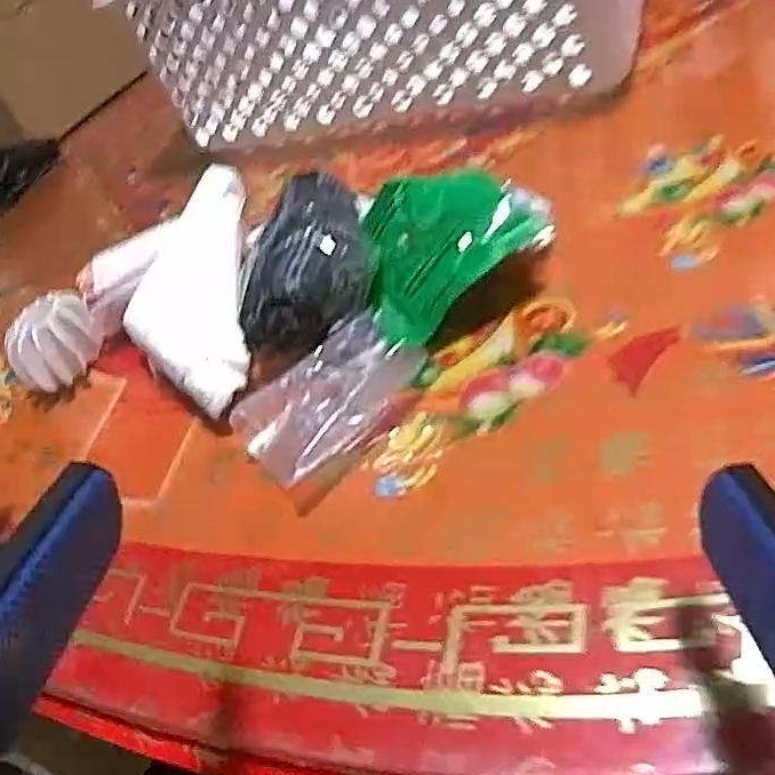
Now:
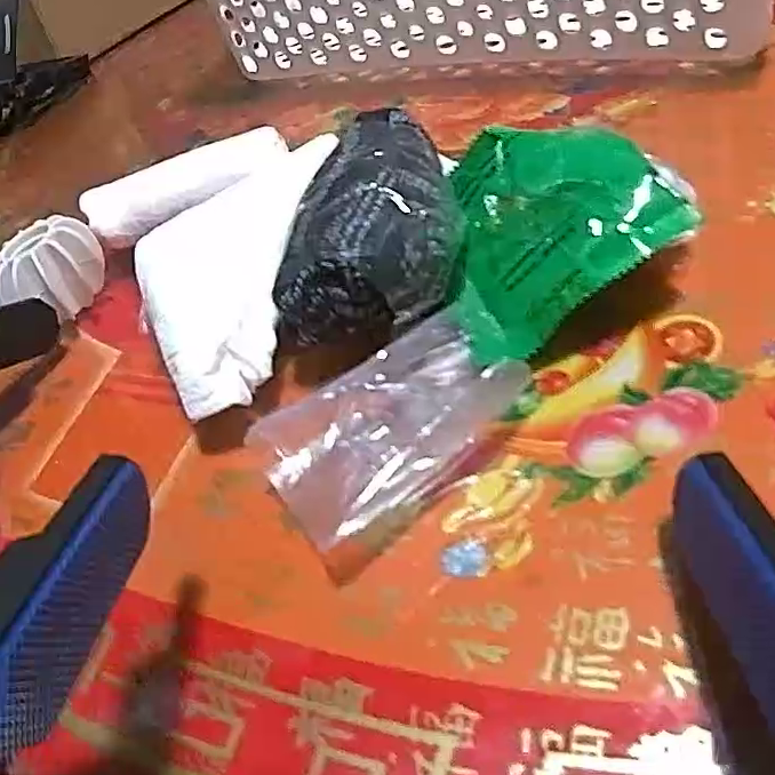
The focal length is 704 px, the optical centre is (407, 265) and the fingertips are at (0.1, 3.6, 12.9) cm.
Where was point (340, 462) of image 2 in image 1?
[297, 430]
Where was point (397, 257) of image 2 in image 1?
[327, 283]
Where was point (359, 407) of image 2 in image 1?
[307, 390]
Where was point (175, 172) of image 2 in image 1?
[152, 238]
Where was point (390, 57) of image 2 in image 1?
[317, 123]
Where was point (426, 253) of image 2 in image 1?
[348, 277]
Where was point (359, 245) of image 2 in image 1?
[299, 276]
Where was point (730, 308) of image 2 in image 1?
[584, 290]
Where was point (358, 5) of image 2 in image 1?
[286, 82]
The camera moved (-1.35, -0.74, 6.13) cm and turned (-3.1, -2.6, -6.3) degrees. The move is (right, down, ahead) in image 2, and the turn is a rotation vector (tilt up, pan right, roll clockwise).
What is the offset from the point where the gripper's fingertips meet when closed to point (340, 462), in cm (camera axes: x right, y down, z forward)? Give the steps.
Match in image 1: (297, 430)
Lens distortion: small
Without the rotation = (297, 430) rotated by (3.1, 2.6, 6.3) degrees = (315, 378)
Shift in y = 378 − 462 = -84 px
Pixels from centre = 378 − 265 = 113 px
Depth = (focal length × move down − pixels from centre × move ahead) ÷ shift = (704 × (-0.74) − 113 × 6.13) ÷ (-84) = (-520.96 − 692.69) ÷ (-84) = -1213.65 ÷ (-84) = 14.4 cm
Right of the camera = (x − centre x) × depth ÷ focal length = (340 − 407) × 14.4 ÷ 704 = -1.4 cm
Down from the camera = (y − centre y) × depth ÷ focal length = (462 − 265) × 14.4 ÷ 704 = 4.0 cm
From the fingertips = (right, down, depth) − fingertips = (-1.4, 4.0, 14.4) − (0.1, 3.6, 12.9) = (-1.5, 0.4, 1.5) cm
If I closed now, would that point be between the fingertips? maybe
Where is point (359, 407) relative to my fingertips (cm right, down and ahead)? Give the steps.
Match in image 1: (307, 390)
Lens distortion: small
Without the rotation = (307, 390) rotated by (3.1, 2.6, 6.3) degrees = (329, 341)
Shift in y = 341 − 407 = -66 px
Pixels from centre = 341 − 265 = 76 px
Depth = (focal length × move down − pixels from centre × move ahead) ÷ shift = (704 × (-0.74) − 76 × 6.13) ÷ (-66) = (-520.96 − 465.88) ÷ (-66) = -986.84 ÷ (-66) = 15.0 cm
Right of the camera = (x − centre x) × depth ÷ focal length = (359 − 407) × 15.0 ÷ 704 = -1.0 cm
Down from the camera = (y − centre y) × depth ÷ focal length = (407 − 265) × 15.0 ÷ 704 = 3.0 cm
From the fingertips = (right, down, depth) − fingertips = (-1.0, 3.0, 15.0) − (0.1, 3.6, 12.9) = (-1.1, -0.6, 2.1) cm
If I closed now, would that point be between the fingertips? no
